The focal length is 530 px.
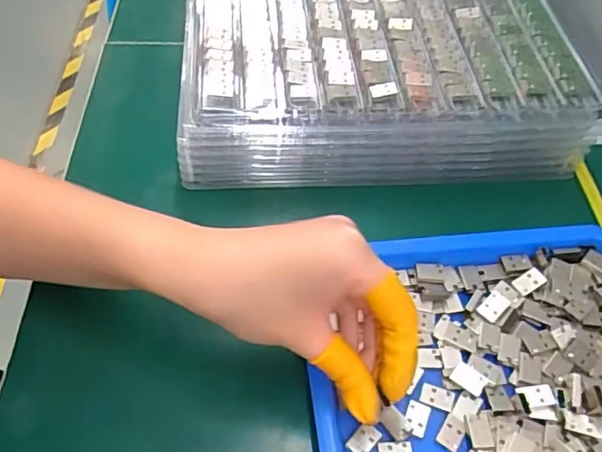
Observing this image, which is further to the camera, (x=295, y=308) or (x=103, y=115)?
(x=103, y=115)

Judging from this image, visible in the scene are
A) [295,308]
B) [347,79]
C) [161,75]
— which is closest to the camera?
[295,308]

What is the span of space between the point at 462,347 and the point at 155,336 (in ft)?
0.635

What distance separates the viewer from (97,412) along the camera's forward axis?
0.302 meters

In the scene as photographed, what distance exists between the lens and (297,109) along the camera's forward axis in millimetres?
360

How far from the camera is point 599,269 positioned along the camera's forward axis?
1.131 feet

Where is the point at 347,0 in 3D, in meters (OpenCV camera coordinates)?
(0.038, -0.184, 0.438)

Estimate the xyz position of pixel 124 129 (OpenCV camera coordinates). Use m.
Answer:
(-0.180, -0.098, 0.539)

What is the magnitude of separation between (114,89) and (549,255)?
0.421 m

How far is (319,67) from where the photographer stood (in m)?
0.389

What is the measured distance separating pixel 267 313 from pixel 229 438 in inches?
4.22

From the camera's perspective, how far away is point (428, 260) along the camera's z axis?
0.346 m

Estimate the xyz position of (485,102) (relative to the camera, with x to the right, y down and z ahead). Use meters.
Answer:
(0.130, -0.087, 0.382)

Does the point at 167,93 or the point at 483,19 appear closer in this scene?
the point at 483,19

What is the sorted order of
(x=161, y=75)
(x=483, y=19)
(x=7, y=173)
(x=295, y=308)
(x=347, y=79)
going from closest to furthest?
(x=295, y=308), (x=7, y=173), (x=347, y=79), (x=483, y=19), (x=161, y=75)

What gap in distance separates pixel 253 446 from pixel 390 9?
1.107 feet

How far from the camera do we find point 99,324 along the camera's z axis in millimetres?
342

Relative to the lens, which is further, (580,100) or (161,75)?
(161,75)

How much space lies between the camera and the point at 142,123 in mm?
534

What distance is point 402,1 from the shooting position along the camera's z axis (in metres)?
0.432

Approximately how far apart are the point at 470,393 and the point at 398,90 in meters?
0.206

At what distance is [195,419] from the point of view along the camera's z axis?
1.019ft

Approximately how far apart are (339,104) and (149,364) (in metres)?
0.212
